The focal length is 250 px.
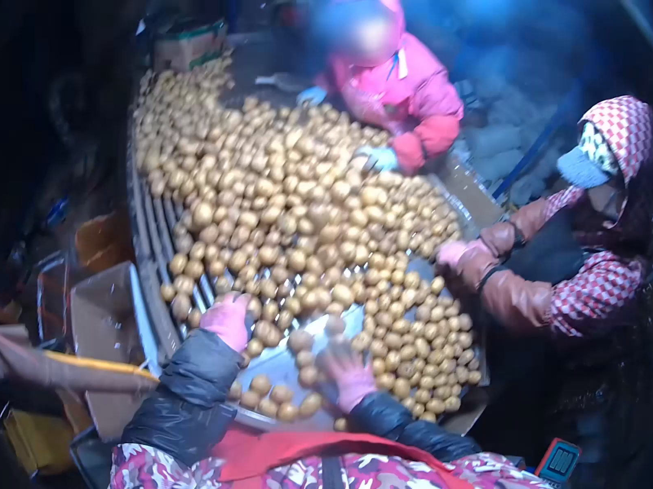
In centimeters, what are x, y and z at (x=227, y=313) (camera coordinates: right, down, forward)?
(-16.3, 11.5, 38.0)

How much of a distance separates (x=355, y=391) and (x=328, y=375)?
69mm

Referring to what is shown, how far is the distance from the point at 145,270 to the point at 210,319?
25.5 cm

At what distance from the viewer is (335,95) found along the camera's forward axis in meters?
0.867

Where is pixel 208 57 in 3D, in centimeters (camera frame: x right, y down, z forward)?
(-65.1, -102.3, 97.3)

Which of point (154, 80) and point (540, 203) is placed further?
point (154, 80)

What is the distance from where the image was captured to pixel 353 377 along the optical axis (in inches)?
18.24

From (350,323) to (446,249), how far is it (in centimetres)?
35.2

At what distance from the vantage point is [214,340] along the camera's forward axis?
12.98 inches

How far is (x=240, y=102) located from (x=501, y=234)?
3.769 feet

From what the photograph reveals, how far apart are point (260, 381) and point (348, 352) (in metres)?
0.197

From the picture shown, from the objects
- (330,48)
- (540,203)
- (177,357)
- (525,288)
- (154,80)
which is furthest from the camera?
(154,80)

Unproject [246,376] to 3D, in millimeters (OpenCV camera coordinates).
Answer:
(-170, 283, 464)

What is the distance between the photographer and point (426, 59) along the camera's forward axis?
0.574 meters

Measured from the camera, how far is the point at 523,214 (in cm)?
59.8

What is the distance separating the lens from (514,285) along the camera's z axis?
41.9 cm

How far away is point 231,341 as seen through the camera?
36.1cm

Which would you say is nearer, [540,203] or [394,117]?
[540,203]

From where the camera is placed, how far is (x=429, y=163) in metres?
1.059

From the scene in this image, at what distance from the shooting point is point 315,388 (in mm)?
482

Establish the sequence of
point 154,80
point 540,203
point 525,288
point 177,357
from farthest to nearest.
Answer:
point 154,80 > point 540,203 > point 525,288 > point 177,357

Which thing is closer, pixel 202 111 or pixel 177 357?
pixel 177 357

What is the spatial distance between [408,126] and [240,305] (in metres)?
0.778
